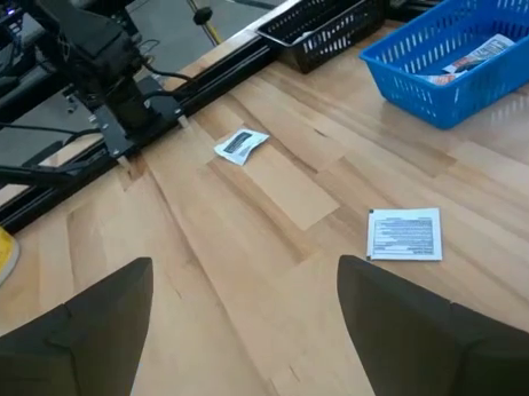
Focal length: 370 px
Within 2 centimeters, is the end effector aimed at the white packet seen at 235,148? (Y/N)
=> N
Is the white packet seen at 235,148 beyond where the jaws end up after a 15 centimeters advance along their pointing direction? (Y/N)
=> Y
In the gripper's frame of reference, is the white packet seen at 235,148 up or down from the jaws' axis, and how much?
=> down by 3.5 centimeters
